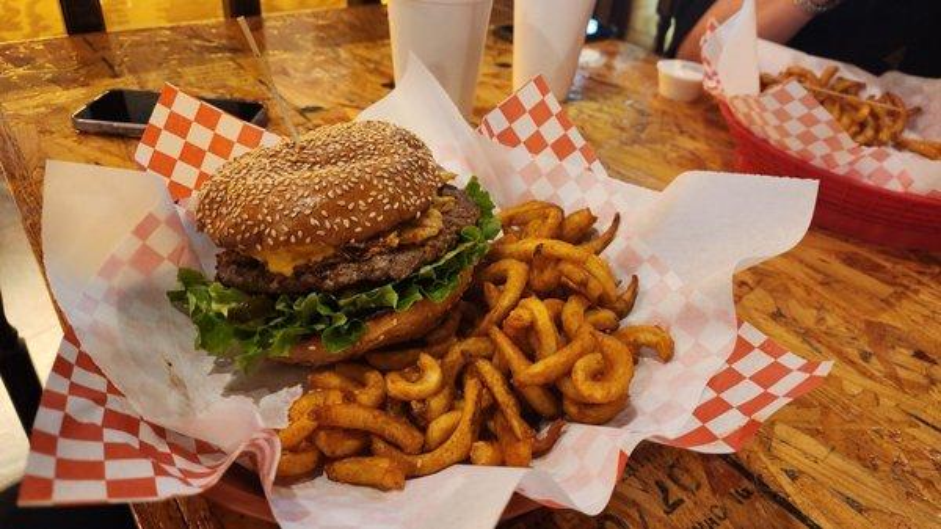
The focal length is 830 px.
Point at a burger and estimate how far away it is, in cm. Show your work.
Pixel: (331, 247)
Edges: (171, 300), (488, 197)
Span in pixels = √((488 − 171)² + (300 − 197)²) = 333 px
Real span ≈ 15.0 cm
Depth = focal length × real span ÷ span in pixels = 830 × 15.0 ÷ 333 = 37.4 cm
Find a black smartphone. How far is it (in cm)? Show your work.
Pixel: (141, 107)
Edges: (72, 115), (264, 107)
Span in pixels = √((264 − 72)² + (115 − 107)²) = 192 px
Real span ≈ 13.3 cm
Depth = focal length × real span ÷ span in pixels = 830 × 13.3 ÷ 192 = 57.5 cm
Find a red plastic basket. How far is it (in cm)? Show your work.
Pixel: (846, 197)
Edges: (722, 113), (940, 242)
Span in pixels = √((940 − 722)² + (242 − 113)²) = 253 px
Real span ≈ 15.5 cm
Depth = focal length × real span ÷ span in pixels = 830 × 15.5 ÷ 253 = 50.8 cm
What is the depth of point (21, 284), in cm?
64.5
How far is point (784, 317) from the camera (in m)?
0.438
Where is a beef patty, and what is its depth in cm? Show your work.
Pixel: (352, 261)
Edges: (217, 280), (477, 217)
Span in pixels = √((477 − 217)² + (280 − 217)²) = 268 px
Real span ≈ 12.1 cm
Depth = focal length × real span ÷ span in pixels = 830 × 12.1 ÷ 268 = 37.5 cm
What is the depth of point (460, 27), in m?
0.583
